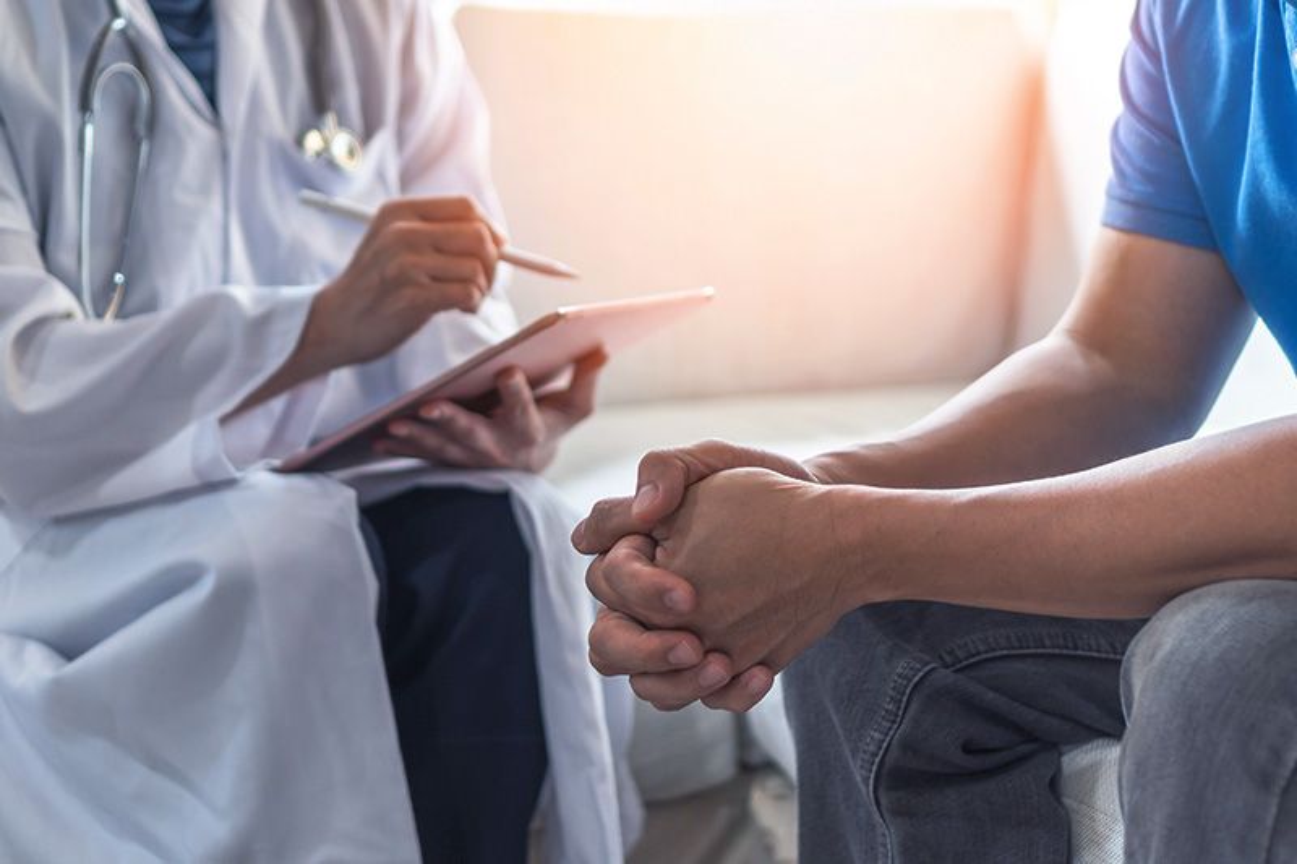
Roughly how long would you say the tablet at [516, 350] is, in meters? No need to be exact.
0.24 meters end to end.

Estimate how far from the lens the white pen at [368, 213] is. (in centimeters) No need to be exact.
Approximately 96 centimeters.

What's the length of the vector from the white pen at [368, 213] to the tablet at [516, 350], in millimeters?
Looks like 134 millimeters.

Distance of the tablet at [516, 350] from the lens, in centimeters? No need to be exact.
That's 89 centimeters.

